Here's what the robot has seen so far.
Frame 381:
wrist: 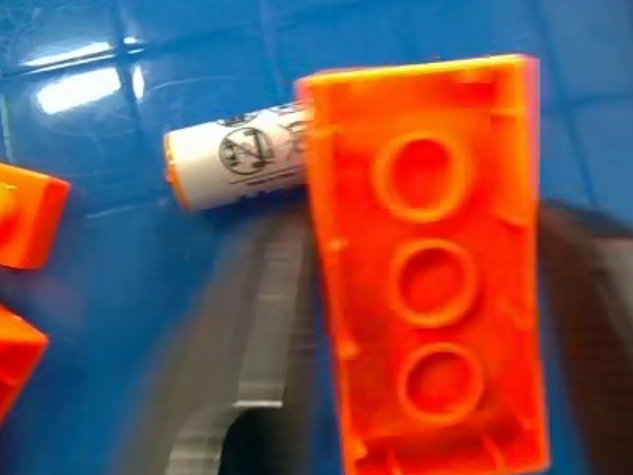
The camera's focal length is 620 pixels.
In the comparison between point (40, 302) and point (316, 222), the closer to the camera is point (316, 222).
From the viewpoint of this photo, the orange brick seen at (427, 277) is 9.4 centimetres away.
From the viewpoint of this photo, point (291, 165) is 11.8 centimetres away.
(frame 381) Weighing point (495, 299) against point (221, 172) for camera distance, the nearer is point (495, 299).
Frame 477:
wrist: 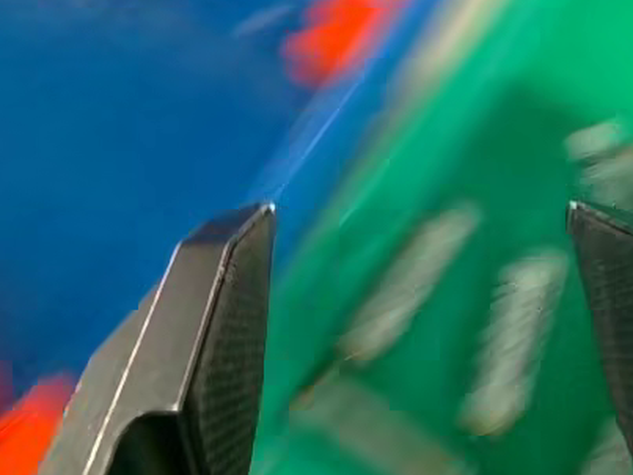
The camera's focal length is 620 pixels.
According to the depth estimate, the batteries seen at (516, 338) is 17.9 centimetres from the camera.
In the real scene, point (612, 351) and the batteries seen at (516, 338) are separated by 9.3 centimetres, point to point.
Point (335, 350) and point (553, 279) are 6.9 centimetres apart.
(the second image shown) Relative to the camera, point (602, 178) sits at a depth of 18.9 centimetres.
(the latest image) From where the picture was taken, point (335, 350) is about 17.2 centimetres away.
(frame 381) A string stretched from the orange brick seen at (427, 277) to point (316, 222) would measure 1.9 centimetres.
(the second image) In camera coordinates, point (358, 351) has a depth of 17.3 centimetres.
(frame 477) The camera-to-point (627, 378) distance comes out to 8.3 centimetres.
